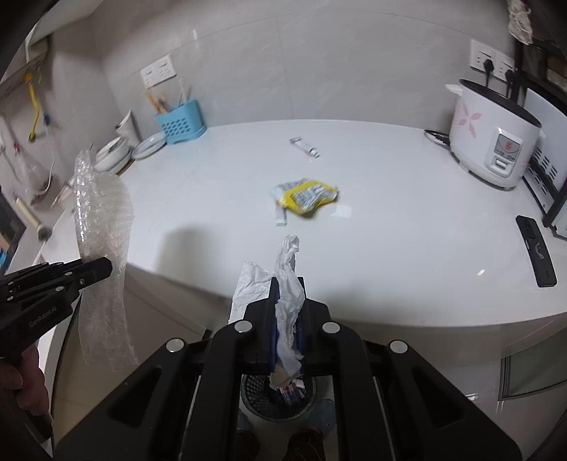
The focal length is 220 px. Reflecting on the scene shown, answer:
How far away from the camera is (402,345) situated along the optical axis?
6.1 centimetres

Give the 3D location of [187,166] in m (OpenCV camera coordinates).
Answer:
(-0.275, -0.174, 0.523)

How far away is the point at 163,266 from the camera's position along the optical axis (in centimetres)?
32.0

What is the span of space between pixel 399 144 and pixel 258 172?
345 millimetres

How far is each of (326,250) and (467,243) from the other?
0.236 metres

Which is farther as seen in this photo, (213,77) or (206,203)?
(213,77)

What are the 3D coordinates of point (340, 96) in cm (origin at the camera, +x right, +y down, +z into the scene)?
(14.0, -37.0, 50.7)

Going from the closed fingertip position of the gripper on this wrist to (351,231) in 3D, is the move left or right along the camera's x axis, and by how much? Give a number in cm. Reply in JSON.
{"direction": "right", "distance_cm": 9.0}

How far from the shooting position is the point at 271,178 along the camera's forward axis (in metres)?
0.421

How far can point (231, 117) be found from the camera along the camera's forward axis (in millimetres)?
638

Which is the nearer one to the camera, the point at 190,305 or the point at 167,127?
the point at 190,305

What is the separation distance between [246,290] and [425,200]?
34.4cm

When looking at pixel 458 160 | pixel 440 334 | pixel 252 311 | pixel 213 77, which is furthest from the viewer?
pixel 213 77

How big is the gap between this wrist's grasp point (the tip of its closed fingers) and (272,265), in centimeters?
16.7

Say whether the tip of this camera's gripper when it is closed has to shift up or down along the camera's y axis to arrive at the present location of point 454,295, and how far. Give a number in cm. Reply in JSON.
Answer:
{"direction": "down", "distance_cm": 4.9}

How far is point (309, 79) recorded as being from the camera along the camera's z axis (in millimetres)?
486

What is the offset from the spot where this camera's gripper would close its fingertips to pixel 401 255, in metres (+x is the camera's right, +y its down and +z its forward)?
(0.154, -0.004, 0.144)

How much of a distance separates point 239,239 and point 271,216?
2.50 inches

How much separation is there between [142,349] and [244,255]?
0.654 m

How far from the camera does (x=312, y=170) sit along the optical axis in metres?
0.419

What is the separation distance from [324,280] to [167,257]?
0.260m

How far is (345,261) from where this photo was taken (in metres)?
0.283

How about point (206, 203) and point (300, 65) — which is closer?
point (206, 203)

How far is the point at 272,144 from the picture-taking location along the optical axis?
1.694 feet

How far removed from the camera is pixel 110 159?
1.842 ft

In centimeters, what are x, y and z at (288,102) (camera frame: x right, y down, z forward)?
(-0.3, -37.8, 55.9)

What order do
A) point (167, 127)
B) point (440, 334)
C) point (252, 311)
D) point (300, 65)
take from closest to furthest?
point (252, 311)
point (440, 334)
point (300, 65)
point (167, 127)
